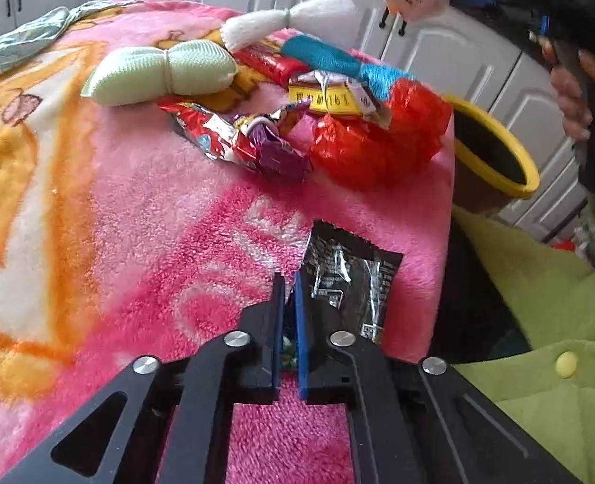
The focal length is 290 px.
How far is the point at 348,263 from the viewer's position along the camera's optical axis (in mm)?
133

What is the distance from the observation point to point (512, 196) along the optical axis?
1.223 feet

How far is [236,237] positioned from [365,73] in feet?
0.689

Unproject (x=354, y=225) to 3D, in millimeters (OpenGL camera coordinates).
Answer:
(34, 10, -171)

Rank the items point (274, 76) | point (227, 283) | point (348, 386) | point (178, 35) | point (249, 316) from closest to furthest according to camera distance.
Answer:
point (348, 386)
point (249, 316)
point (227, 283)
point (274, 76)
point (178, 35)

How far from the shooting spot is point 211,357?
0.070 m

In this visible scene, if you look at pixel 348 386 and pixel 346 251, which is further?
pixel 346 251

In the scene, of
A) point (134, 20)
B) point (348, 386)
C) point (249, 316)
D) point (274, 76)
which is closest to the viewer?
point (348, 386)

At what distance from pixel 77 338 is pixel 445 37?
976 millimetres

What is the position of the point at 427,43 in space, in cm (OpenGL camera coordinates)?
(39.7, 57.5, -65.8)

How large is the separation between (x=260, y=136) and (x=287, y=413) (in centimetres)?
13.4

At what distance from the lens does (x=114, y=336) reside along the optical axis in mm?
105

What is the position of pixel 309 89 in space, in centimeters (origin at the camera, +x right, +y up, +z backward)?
(1.1, 12.4, -21.6)

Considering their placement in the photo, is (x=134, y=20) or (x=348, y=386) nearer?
(x=348, y=386)

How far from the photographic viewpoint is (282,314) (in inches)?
3.70

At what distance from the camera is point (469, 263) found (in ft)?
0.742

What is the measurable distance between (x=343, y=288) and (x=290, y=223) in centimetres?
5.2

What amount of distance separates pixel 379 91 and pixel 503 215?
3.491 ft

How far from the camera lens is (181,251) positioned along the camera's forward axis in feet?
0.447

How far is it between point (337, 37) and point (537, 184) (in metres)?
0.438

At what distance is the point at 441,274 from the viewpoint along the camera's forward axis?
0.543 feet

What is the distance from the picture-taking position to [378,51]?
0.742m

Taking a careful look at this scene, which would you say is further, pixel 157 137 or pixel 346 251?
pixel 157 137
